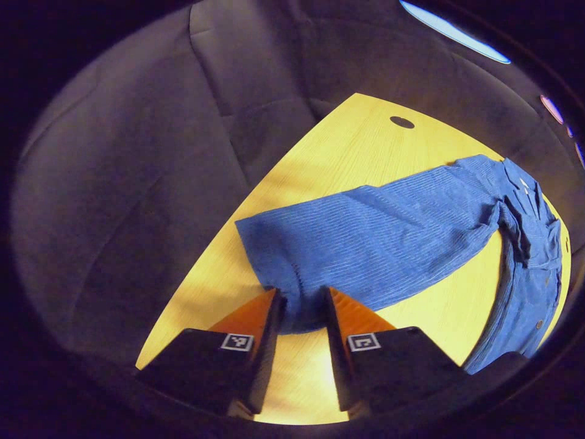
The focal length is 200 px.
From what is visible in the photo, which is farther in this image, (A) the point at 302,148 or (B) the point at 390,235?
(A) the point at 302,148

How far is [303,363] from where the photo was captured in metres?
0.117

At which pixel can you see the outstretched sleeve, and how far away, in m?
(374,237), 0.173 m

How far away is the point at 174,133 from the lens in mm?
296

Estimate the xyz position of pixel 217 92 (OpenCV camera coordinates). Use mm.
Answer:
(-162, -304, 306)

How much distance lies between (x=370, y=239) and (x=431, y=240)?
0.237ft

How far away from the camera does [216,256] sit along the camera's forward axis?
178 mm

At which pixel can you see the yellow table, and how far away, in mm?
(338, 152), 251 mm

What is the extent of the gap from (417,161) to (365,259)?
0.208m

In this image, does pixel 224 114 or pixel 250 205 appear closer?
pixel 250 205

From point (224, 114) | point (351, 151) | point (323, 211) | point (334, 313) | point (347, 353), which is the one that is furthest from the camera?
point (224, 114)

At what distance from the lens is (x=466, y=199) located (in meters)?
0.188

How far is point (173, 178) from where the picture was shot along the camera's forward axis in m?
0.350

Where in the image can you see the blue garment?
(532, 275)

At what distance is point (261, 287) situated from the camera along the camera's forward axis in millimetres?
159

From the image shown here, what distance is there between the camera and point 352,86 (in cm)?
34.7

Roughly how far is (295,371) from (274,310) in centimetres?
8.0

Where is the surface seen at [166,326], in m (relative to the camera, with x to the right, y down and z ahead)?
(-0.130, 0.121, 0.138)

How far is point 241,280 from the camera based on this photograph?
0.537ft

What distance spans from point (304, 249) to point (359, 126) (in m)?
0.269
